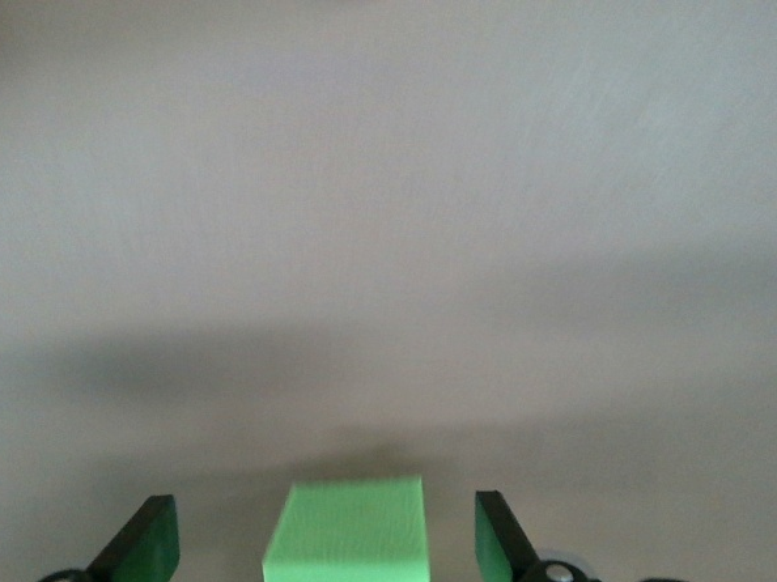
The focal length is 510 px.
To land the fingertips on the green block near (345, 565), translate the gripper 0.2 inches right, 1.1 inches down and 0.2 inches forward.
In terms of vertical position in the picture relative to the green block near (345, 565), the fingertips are further up.
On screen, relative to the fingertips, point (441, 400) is higher.
